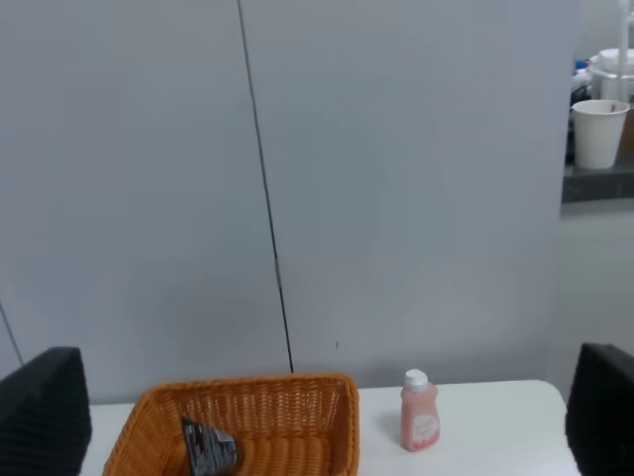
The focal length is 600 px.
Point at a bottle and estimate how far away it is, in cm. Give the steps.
Pixel: (419, 414)
Edges: (401, 410), (436, 410)
Size in pixels = 436 - 401 = 35 px
Real size: about 4.4 cm
Distance = focal length * real size / size in pixels = 600 * 4.4 / 35 = 75.4 cm
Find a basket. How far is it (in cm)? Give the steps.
Pixel: (293, 421)
Edges: (125, 424), (358, 424)
Size in pixels = 358 - 125 = 233 px
Real size: about 29.2 cm
Distance = focal length * real size / size in pixels = 600 * 29.2 / 233 = 75.2 cm
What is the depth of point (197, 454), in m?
0.67
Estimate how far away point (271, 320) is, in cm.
88.5
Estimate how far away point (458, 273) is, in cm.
84.6
